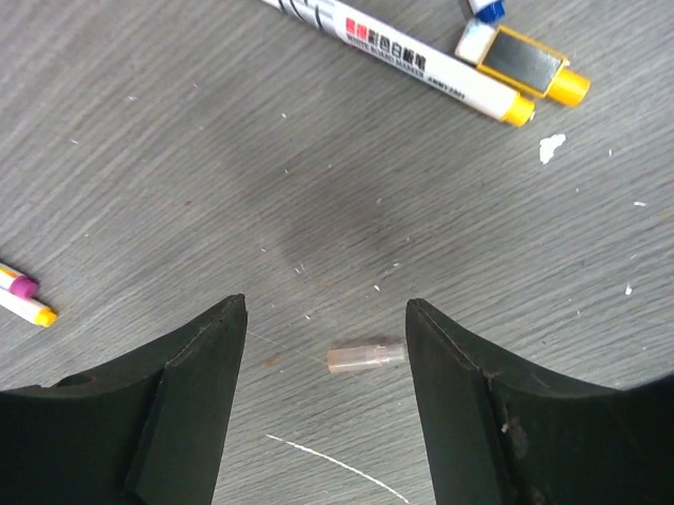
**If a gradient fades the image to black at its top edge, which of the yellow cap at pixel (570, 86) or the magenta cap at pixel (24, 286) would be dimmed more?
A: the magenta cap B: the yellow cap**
B: the yellow cap

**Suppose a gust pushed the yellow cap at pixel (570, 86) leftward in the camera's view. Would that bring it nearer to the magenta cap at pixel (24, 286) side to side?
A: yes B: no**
A: yes

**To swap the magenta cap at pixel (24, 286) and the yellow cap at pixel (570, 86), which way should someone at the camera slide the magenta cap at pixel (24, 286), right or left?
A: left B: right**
B: right

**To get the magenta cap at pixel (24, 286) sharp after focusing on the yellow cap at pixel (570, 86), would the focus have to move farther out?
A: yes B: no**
A: yes

